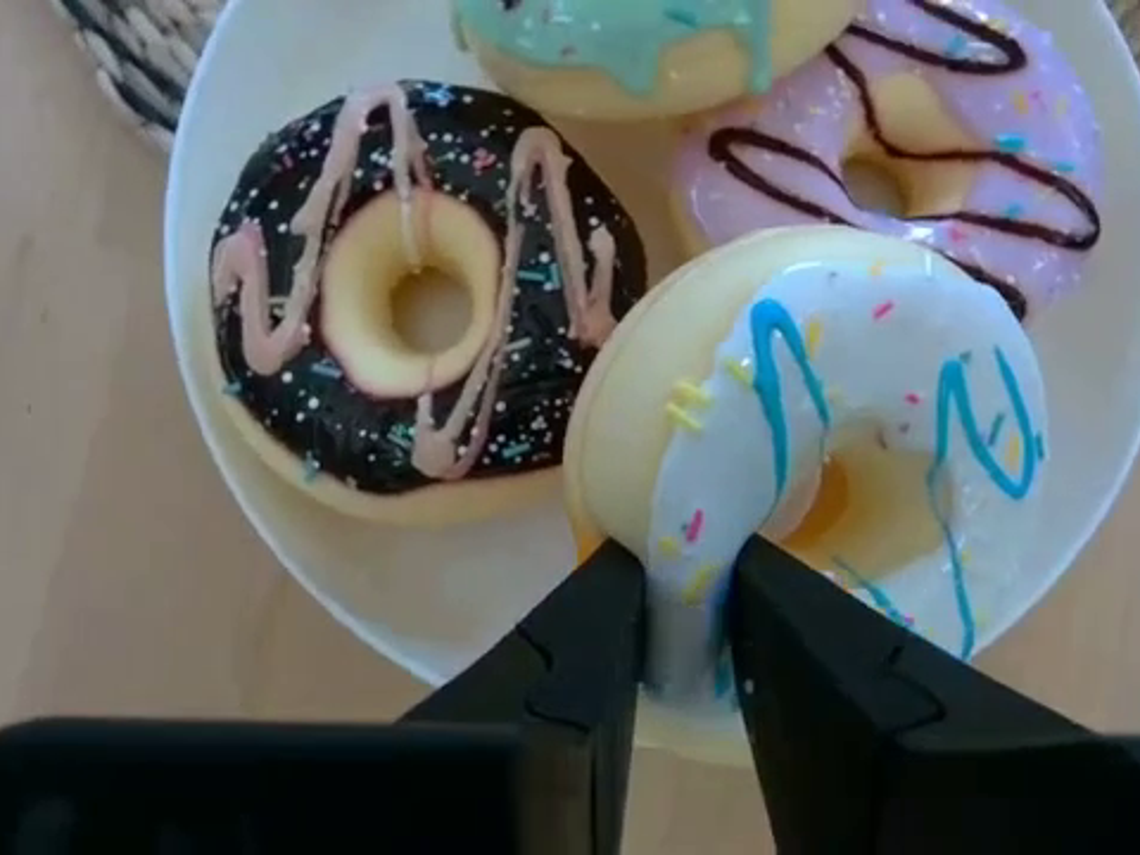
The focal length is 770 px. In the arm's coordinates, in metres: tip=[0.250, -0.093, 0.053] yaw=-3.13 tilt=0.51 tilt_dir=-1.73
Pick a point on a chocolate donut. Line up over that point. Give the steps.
Chocolate donut: at (416, 283)
Where the gripper would land: (660, 571)
Error right in the image ≈ -0.038 m
Error up in the image ≈ 0.049 m
Image right, in the arm's axes = (cos(yaw), sin(yaw)) = (cos(-3.13), sin(-3.13)) = (-1.000, -0.012)
Image up, in the arm's axes = (-sin(yaw), cos(yaw)) = (0.012, -1.000)
Move = error right × image right + error up × image up = -0.038 × (-1.000, -0.012) + 0.049 × (0.012, -1.000) = (0.039, -0.049) m
Goal = tip + move = (0.250, -0.093) + (0.039, -0.049) = (0.289, -0.142) m
Distance to move = √(0.039² + (-0.049)²) = 0.063 m
Lined up before the move (within 0.02 m)? 0.063 ≥ 0.02, so no
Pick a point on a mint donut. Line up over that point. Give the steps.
Mint donut: at (651, 36)
Where the gripper would land: (660, 571)
Error right in the image ≈ -0.001 m
Error up in the image ≈ 0.078 m
Image right, in the arm's axes = (cos(yaw), sin(yaw)) = (cos(-3.13), sin(-3.13)) = (-1.000, -0.012)
Image up, in the arm's axes = (-sin(yaw), cos(yaw)) = (0.012, -1.000)
Move = error right × image right + error up × image up = -0.001 × (-1.000, -0.012) + 0.078 × (0.012, -1.000) = (0.002, -0.078) m
Goal = tip + move = (0.250, -0.093) + (0.002, -0.078) = (0.252, -0.171) m
Distance to move = √(0.002² + (-0.078)²) = 0.078 m
Lined up before the move (within 0.02 m)? 0.078 ≥ 0.02, so no
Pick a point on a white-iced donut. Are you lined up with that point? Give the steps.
White-iced donut: at (844, 452)
Where the gripper would land: (660, 571)
Error right in the image ≈ 0.024 m
Error up in the image ≈ 0.017 m
Image right, in the arm's axes = (cos(yaw), sin(yaw)) = (cos(-3.13), sin(-3.13)) = (-1.000, -0.012)
Image up, in the arm's axes = (-sin(yaw), cos(yaw)) = (0.012, -1.000)
Move = error right × image right + error up × image up = 0.024 × (-1.000, -0.012) + 0.017 × (0.012, -1.000) = (-0.024, -0.017) m
Goal = tip + move = (0.250, -0.093) + (-0.024, -0.017) = (0.226, -0.110) m
Distance to move = √((-0.024)² + (-0.017)²) = 0.029 m
Lined up (within 0.02 m)? 0.029 ≥ 0.02, so no
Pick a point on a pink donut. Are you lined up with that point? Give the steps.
Pink donut: at (939, 131)
Where the gripper would land: (660, 571)
Error right in the image ≈ 0.055 m
Error up in the image ≈ 0.078 m
Image right, in the arm's axes = (cos(yaw), sin(yaw)) = (cos(-3.13), sin(-3.13)) = (-1.000, -0.012)
Image up, in the arm's axes = (-sin(yaw), cos(yaw)) = (0.012, -1.000)
Move = error right × image right + error up × image up = 0.055 × (-1.000, -0.012) + 0.078 × (0.012, -1.000) = (-0.054, -0.079) m
Goal = tip + move = (0.250, -0.093) + (-0.054, -0.079) = (0.196, -0.172) m
Distance to move = √((-0.054)² + (-0.079)²) = 0.096 m
Lined up (within 0.02 m)? 0.096 ≥ 0.02, so no
